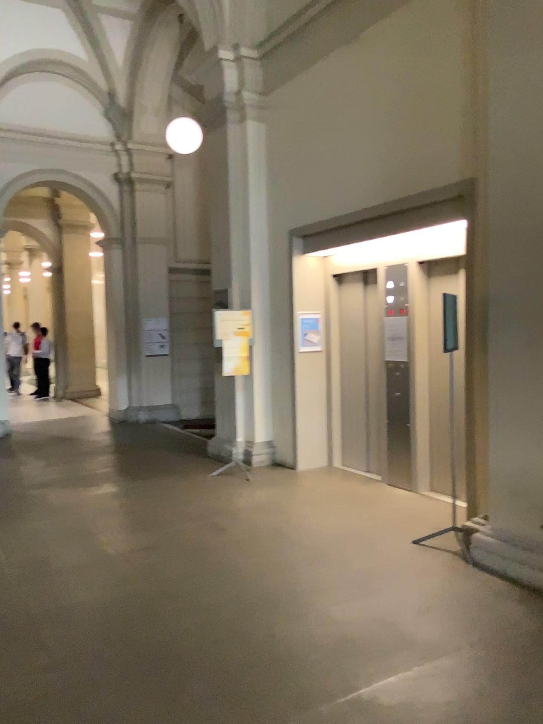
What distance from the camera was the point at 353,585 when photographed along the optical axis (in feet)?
12.0

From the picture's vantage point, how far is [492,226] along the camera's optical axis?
3.87 meters

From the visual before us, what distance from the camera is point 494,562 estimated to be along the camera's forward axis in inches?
148

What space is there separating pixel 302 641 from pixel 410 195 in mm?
3468

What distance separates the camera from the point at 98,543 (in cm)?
444

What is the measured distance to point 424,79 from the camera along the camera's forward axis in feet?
16.0

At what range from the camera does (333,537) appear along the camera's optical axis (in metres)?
4.48

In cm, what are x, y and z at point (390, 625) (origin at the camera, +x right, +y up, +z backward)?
(63, -143, -317)

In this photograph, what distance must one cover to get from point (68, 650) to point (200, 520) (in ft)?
6.38

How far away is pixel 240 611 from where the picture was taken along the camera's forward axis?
3.37m

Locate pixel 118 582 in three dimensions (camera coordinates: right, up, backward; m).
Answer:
(-0.95, -1.44, -3.76)

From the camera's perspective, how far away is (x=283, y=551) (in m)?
4.22

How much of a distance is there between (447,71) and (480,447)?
291 cm

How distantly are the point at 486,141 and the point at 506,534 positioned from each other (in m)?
2.53

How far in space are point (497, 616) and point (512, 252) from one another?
2113 millimetres

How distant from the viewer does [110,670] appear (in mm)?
2811

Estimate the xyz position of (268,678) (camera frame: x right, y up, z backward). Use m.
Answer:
(-0.01, -1.48, -2.72)
